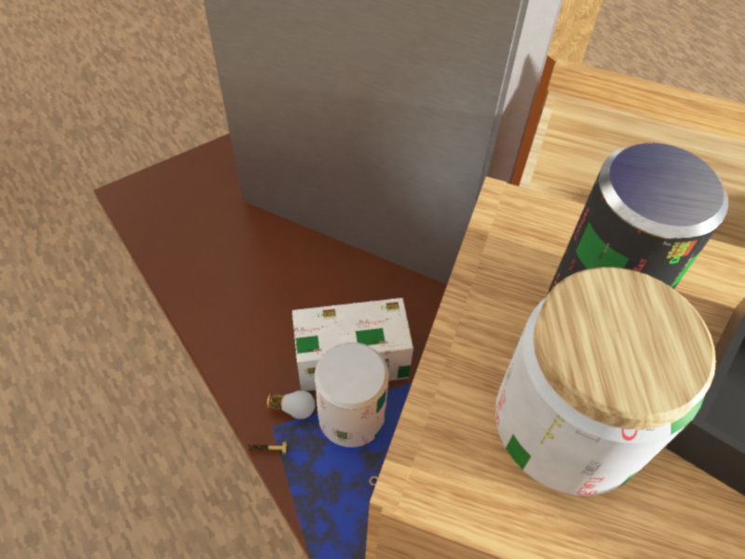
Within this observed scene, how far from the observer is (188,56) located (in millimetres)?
2550

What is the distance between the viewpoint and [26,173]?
7.216 feet

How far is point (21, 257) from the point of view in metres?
2.013

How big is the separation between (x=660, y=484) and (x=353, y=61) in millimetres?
466

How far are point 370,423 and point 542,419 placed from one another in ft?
1.277

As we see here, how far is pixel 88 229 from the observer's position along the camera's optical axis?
6.819 feet

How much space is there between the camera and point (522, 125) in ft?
2.687

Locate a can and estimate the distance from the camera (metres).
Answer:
[351, 393], 0.667 metres

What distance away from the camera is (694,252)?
0.355 metres

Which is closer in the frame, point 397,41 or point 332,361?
point 397,41

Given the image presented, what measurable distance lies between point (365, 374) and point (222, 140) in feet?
1.631

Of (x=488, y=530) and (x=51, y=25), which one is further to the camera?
(x=51, y=25)

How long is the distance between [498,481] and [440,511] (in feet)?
0.126

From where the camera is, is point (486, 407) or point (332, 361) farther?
point (332, 361)

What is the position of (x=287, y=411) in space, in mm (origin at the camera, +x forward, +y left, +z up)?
(754, 94, -145)

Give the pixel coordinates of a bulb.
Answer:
(293, 403)

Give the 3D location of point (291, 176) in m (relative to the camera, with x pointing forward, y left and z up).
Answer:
(0.852, 0.100, 0.128)

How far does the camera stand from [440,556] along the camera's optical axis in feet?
1.318

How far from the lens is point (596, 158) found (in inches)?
26.70
